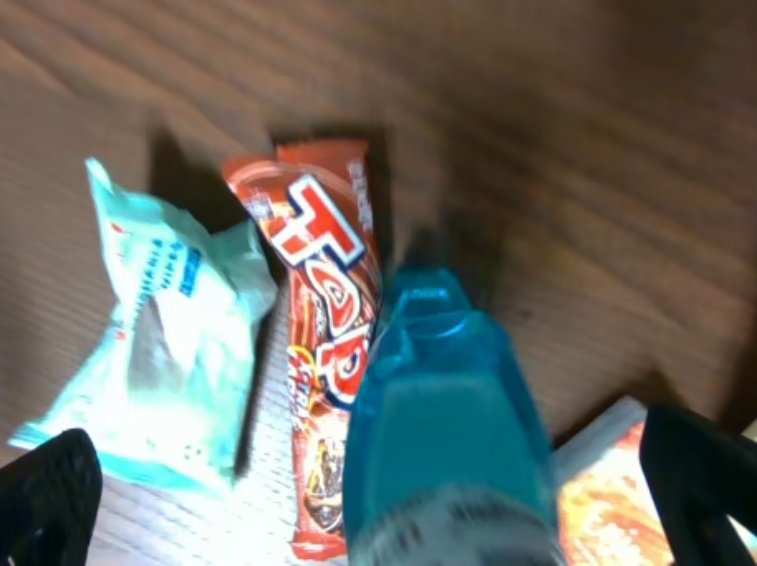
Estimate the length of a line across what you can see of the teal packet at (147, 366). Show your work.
Real size ≈ 10.3 cm
Edge pixels: (116, 478), (190, 214)
Size in pixels = √((190 − 116)² + (478 − 214)²) = 274 px
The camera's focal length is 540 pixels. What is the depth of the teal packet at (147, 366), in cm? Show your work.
Depth = focal length × real size / size in pixels = 540 × 10.3 / 274 = 20.3 cm
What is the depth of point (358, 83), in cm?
21.5
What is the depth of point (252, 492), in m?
0.230
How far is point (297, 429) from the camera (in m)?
0.203
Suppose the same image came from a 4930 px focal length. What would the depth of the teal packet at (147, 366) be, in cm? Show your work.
Depth = focal length × real size / size in pixels = 4930 × 10.3 / 274 = 185.3 cm
